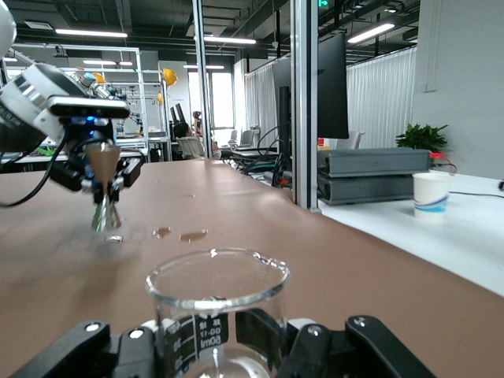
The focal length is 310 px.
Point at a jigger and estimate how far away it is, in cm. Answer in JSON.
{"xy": [102, 155], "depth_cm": 41.5}
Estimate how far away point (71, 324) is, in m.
0.29
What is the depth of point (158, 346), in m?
0.11
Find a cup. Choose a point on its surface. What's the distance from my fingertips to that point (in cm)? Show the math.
Where the fingertips would meet: pixel (233, 301), depth ≈ 16.4 cm
Cup: pixel (221, 322), depth ≈ 10.0 cm
Ahead = object depth - fingertip depth = 10.0 - 16.4 = -6.4 cm
Right of the fingertips ≈ 0.0 cm
Down from the fingertips ≈ -1.6 cm
Straight-line distance = √(ahead² + right² + down²) = √((-6.4)² + 0.0² + (-1.6)²) = 6.6 cm
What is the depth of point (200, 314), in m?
0.10
